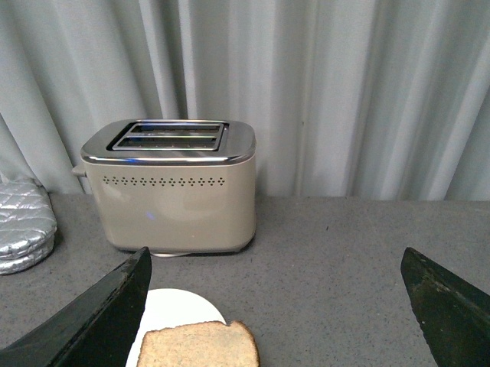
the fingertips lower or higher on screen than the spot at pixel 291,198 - lower
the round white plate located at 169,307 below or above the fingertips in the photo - below
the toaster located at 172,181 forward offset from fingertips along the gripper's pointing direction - 28.6 cm
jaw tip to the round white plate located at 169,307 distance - 35.5 cm
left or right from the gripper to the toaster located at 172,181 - left
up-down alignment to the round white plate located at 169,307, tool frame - down: 27.5 cm
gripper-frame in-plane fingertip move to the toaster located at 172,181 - left: 10.8 cm / down: 13.1 cm
